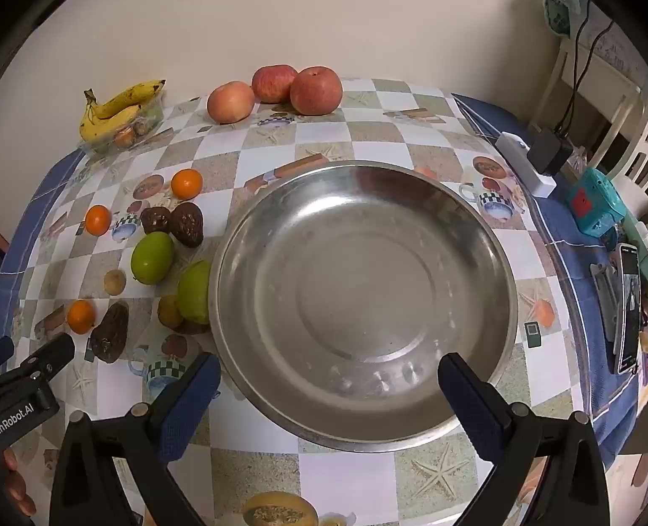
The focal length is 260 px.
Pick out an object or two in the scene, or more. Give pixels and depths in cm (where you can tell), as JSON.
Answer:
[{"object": "phone", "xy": [627, 307]}, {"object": "power strip", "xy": [527, 164], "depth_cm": 25.6}, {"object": "bare steel bowl", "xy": [475, 253], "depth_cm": 19.4}, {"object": "teal toy", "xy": [594, 206]}]

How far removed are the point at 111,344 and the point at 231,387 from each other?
0.110 meters

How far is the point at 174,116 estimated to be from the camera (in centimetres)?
37.3

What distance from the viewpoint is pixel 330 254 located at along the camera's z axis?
0.699ft

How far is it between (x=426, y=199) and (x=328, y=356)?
16.1cm

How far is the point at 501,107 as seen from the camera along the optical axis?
405 mm

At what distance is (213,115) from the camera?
0.304m

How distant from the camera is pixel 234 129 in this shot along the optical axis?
0.310 meters

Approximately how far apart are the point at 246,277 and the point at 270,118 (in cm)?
25.7

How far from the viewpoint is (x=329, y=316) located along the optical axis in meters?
0.187

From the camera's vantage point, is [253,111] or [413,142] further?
[253,111]

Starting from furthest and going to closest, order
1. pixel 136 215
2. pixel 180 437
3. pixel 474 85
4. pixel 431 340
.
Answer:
pixel 474 85 → pixel 136 215 → pixel 431 340 → pixel 180 437

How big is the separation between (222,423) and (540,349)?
0.271m

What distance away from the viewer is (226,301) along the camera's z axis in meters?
0.167

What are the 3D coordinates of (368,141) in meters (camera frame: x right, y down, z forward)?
(0.051, -0.144, 0.278)

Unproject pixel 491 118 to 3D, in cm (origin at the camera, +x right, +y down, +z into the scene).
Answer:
(31.2, -28.1, 35.8)

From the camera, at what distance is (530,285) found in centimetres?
19.4

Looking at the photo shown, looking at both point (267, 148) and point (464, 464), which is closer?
point (464, 464)
